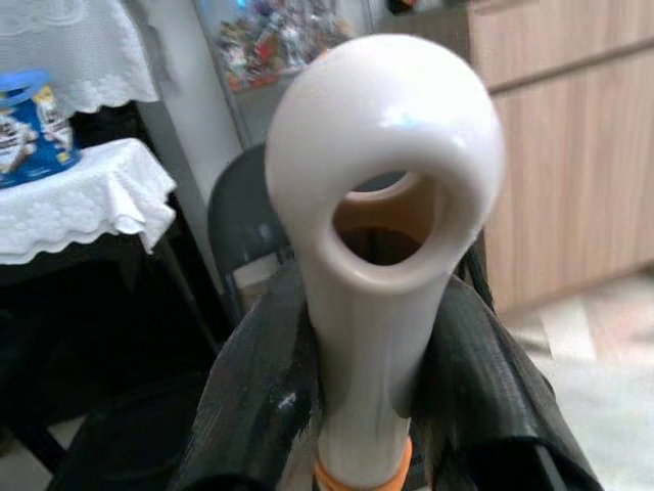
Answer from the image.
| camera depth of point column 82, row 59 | 813 millimetres |
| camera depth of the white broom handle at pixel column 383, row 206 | 67 millimetres |
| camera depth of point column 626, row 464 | 799 millimetres |
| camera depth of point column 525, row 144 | 920 millimetres |
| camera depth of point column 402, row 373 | 69 millimetres |
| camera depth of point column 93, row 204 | 685 millimetres |
